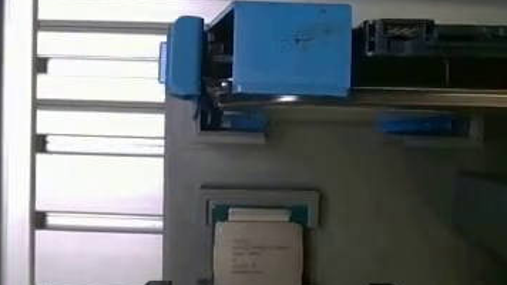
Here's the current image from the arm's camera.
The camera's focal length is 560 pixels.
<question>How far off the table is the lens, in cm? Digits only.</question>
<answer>28.4</answer>
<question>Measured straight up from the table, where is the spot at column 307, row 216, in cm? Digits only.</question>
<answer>1.7</answer>
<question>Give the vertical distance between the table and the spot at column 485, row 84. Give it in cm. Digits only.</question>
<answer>15.6</answer>
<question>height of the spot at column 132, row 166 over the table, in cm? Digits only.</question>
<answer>0.0</answer>
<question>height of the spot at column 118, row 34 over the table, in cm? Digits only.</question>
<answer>0.0</answer>
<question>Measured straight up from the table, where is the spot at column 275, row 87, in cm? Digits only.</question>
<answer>16.2</answer>
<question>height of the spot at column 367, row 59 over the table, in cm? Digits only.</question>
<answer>15.5</answer>
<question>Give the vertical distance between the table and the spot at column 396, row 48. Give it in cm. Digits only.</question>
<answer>15.4</answer>
